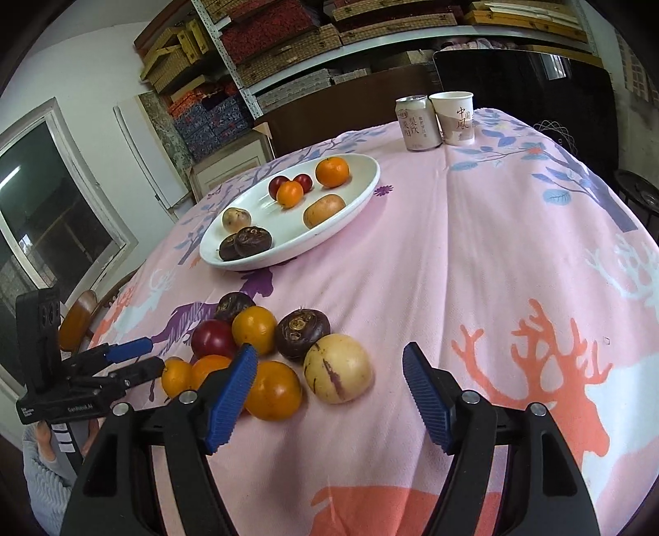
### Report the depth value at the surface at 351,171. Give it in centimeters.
Around 34.0 centimeters.

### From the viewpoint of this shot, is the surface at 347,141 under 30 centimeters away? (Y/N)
N.

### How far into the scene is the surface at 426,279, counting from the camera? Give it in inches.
About 7.0 inches from the camera.

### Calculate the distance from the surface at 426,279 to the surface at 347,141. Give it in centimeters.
It's about 45.2 centimeters.

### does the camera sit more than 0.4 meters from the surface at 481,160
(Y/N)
N.

